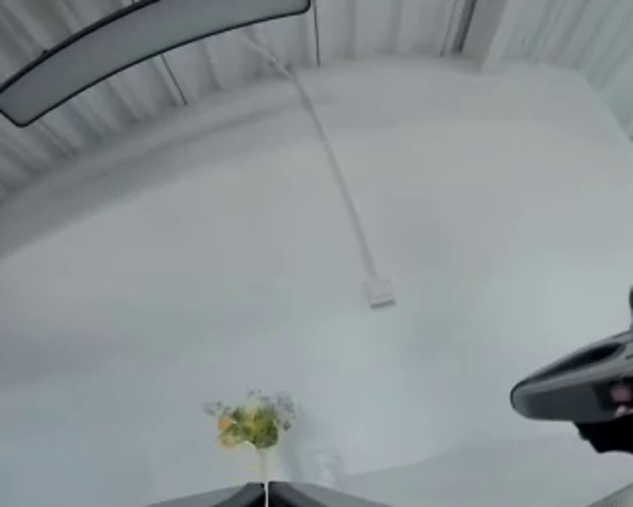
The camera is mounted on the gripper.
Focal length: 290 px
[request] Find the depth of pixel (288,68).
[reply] 157.1 centimeters
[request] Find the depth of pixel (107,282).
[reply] 107.6 centimeters
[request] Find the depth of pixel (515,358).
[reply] 91.1 centimeters
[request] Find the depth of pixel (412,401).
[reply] 85.8 centimeters
